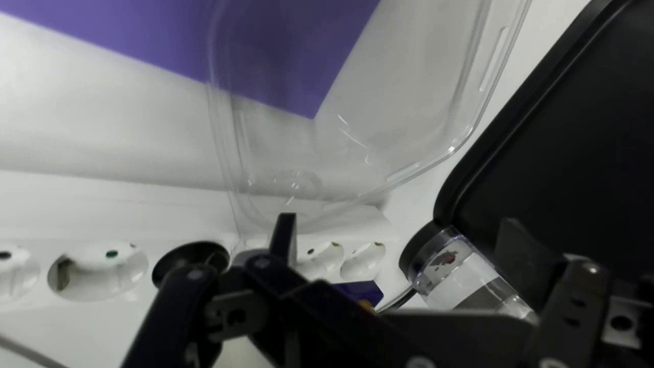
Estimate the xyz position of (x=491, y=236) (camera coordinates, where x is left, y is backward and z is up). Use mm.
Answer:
(-147, -340, -46)

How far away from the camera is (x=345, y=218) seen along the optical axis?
0.253 metres

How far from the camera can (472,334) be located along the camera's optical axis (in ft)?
0.294

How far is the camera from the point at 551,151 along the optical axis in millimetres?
311

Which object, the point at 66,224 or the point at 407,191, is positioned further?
the point at 407,191

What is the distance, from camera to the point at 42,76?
0.502 feet

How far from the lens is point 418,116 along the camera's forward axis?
0.276 m

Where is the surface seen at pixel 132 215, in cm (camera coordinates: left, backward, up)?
(8.7, -16.7, -1.3)

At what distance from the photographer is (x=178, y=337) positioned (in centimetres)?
8.4

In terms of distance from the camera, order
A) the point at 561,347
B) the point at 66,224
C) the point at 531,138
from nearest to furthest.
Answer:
the point at 561,347 < the point at 66,224 < the point at 531,138

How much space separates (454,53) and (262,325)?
0.220 meters

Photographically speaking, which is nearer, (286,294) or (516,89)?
(286,294)

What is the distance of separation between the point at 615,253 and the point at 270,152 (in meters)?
0.256

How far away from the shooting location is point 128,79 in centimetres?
16.9

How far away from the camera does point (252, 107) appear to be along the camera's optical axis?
20.6cm

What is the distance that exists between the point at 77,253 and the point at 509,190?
0.317m

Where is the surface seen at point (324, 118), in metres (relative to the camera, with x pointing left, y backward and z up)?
(0.003, -0.234, 0.042)

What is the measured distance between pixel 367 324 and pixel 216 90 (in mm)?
149

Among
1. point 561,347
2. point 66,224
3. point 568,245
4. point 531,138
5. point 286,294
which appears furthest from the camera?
point 531,138

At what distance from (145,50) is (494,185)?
295 millimetres

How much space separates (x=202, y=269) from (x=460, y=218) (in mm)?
302

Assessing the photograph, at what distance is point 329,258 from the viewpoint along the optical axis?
0.864ft
